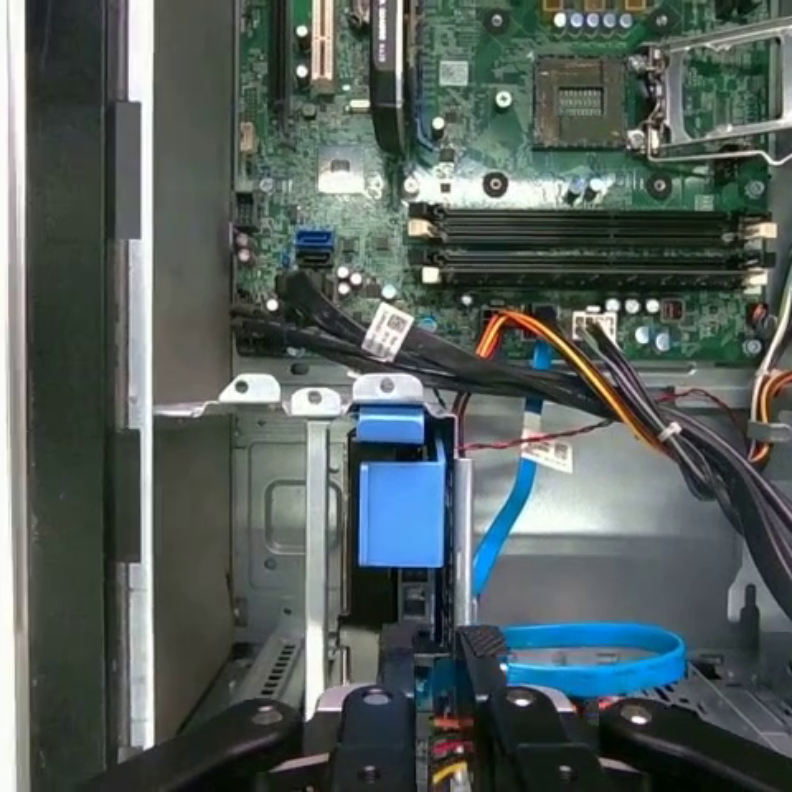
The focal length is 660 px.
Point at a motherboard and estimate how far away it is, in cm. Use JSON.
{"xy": [443, 157], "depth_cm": 30.1}
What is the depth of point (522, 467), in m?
0.25
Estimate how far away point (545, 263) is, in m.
0.29
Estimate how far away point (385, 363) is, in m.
0.24
